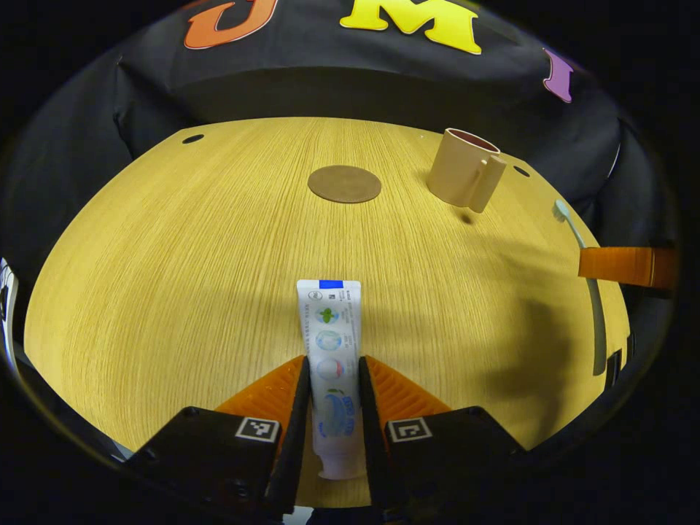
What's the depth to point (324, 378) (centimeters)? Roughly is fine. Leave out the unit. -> 12
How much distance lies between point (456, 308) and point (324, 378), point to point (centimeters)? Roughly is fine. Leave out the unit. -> 12
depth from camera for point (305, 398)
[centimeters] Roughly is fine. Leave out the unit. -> 9
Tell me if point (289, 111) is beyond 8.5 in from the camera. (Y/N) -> Y.
